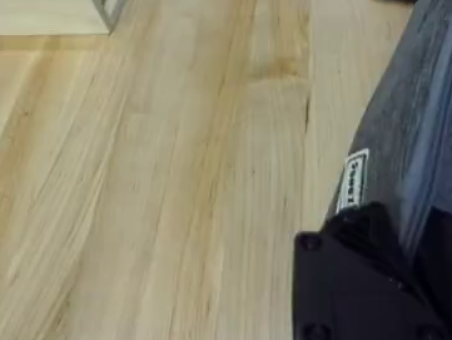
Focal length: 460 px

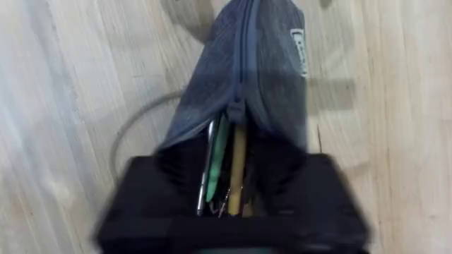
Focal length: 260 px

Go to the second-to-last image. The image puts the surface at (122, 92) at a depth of 14.3 inches.
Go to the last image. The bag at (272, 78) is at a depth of 6.8 inches.
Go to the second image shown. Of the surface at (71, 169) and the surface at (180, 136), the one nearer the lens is the surface at (180, 136).
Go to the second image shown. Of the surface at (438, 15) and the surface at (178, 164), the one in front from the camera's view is the surface at (178, 164).
